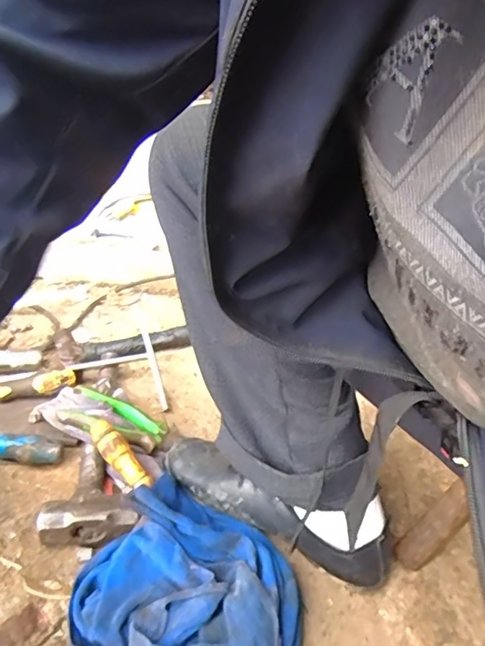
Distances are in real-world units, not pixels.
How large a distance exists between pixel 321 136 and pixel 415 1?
0.157 feet

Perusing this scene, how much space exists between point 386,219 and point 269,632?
1.319ft

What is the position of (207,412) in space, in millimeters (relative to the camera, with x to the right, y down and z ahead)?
(-50, 126, 753)

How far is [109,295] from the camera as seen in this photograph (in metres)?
0.961

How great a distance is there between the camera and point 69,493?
0.624 metres

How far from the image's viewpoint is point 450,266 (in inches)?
6.78

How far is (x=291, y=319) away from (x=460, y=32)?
0.566 feet

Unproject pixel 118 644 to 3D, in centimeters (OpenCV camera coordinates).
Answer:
(-10.4, 26.8, 45.9)

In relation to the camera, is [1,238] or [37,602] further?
[37,602]

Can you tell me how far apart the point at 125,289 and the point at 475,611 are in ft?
2.338

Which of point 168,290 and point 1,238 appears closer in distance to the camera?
point 1,238

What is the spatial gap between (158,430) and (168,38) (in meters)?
0.520

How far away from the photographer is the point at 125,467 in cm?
59.9

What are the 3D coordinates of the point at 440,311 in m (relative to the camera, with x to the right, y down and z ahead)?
(0.069, -0.004, 0.187)

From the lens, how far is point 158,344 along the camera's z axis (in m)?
0.850

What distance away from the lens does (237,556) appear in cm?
54.1

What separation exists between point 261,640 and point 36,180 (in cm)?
40.3

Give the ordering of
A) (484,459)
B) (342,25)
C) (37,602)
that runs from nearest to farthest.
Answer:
1. (342,25)
2. (484,459)
3. (37,602)

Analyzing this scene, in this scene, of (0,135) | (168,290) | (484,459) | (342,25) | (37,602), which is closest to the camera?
(342,25)

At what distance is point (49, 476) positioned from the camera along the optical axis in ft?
2.095

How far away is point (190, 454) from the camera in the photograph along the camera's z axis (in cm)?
63.5

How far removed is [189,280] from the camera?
0.512 metres

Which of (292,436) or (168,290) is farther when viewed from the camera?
(168,290)
